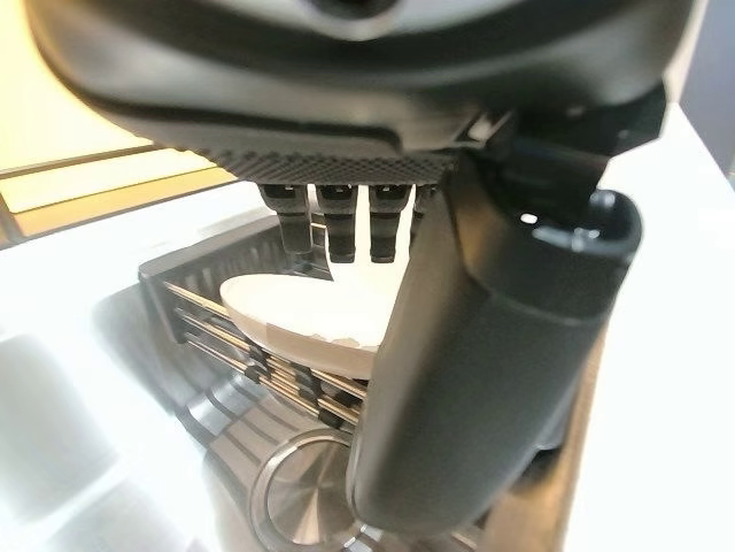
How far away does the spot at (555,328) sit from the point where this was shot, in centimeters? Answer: 5.0
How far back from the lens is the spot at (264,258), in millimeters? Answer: 416
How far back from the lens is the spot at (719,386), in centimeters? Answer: 15.4
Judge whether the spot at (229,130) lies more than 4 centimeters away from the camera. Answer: yes
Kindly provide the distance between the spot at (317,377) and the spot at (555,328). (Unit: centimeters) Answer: 20.8
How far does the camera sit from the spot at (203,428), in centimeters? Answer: 39.3
